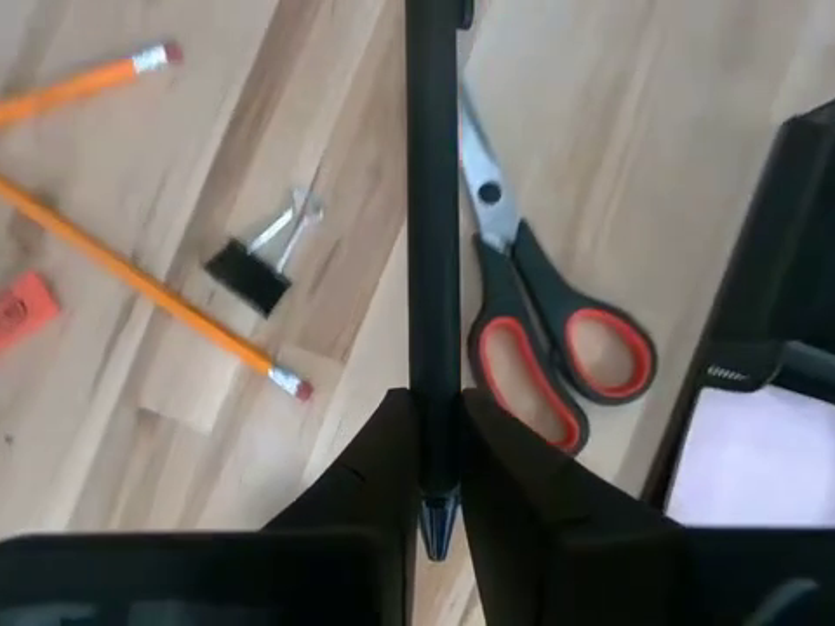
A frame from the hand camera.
- finger alignment to the dark pen at pixel (432, 261): left: 3 millimetres; up: 29 millimetres
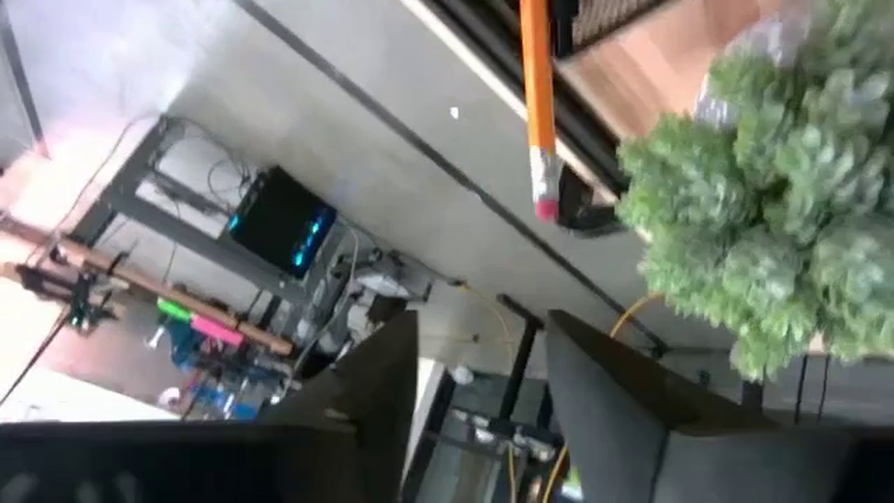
- finger alignment to the orange pencil at pixel (535, 98): right: 13 millimetres; up: 53 millimetres
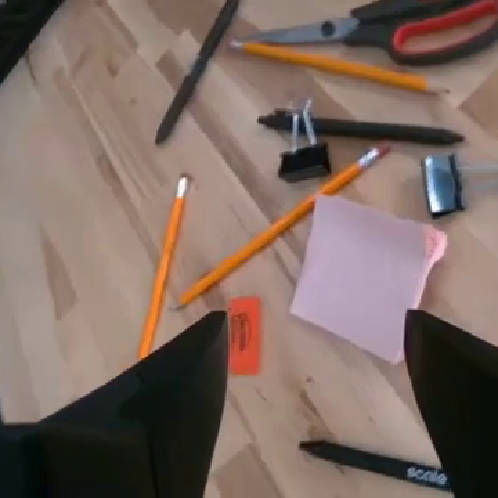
- finger alignment to the pen at pixel (376, 464): right: 40 millimetres; down: 133 millimetres
